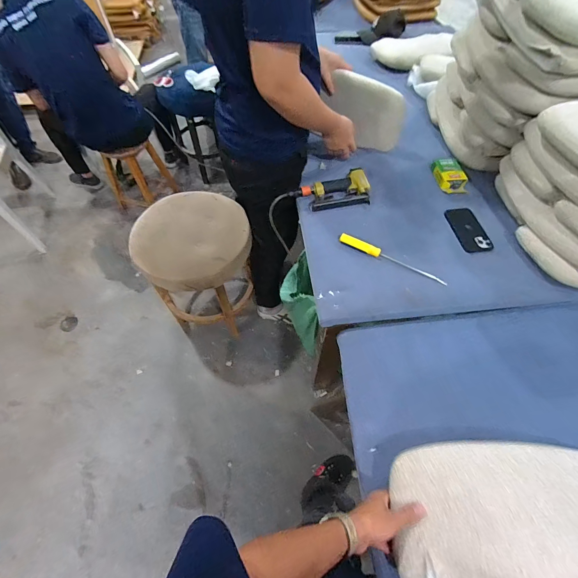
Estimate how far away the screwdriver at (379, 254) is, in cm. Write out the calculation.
Edges: (339, 236), (446, 282)
Actual span parallel to the image plane ≈ 31.0 cm
Apparent span = √((446 − 339)² + (282 − 236)²) = 116 px
Focal length ≈ 300 px
Distance = focal length × actual span ÷ apparent span = 300 × 31.0 ÷ 116 = 80.2 cm
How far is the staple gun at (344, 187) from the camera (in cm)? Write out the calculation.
Edges: (302, 194), (370, 184)
Actual span parallel to the image plane ≈ 21.5 cm
Apparent span = √((370 − 302)² + (194 − 184)²) = 69 px
Distance = focal length × actual span ÷ apparent span = 300 × 21.5 ÷ 69 = 93.5 cm
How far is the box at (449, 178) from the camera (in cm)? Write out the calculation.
Edges: (433, 176), (467, 176)
Actual span parallel to the image plane ≈ 11.1 cm
Apparent span = 467 − 433 = 34 px
Distance = focal length × actual span ÷ apparent span = 300 × 11.1 ÷ 34 = 97.9 cm
